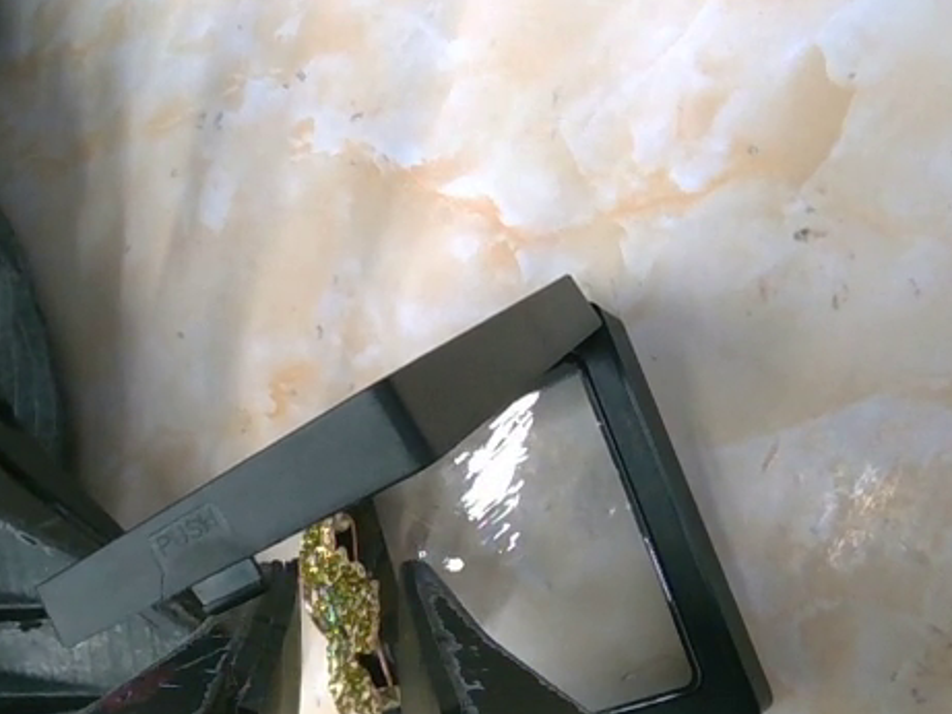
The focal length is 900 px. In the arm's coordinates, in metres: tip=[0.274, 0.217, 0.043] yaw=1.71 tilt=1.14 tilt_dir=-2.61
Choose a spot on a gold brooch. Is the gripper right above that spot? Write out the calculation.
Gold brooch: at (339, 591)
Where the gripper would land: (451, 580)
Offset right in the picture ~ -0.016 m
Offset up in the picture ~ -0.003 m
Picture right, in the arm's axes = (cos(yaw), sin(yaw)) = (cos(1.71), sin(1.71)) = (-0.139, 0.990)
Picture up, in the arm's axes = (-sin(yaw), cos(yaw)) = (-0.990, -0.139)
Move = offset right * picture right + offset up * picture up = -0.016 * (-0.139, 0.990) + (-0.003) * (-0.990, -0.139) = (0.005, -0.015) m
Target = tip + move = (0.274, 0.217) + (0.005, -0.015) = (0.279, 0.202) m
Distance to move = sqrt(0.005**2 + (-0.015)**2) = 0.016 m
Lined up (within 0.02 m)? 0.016 < 0.02, so yes
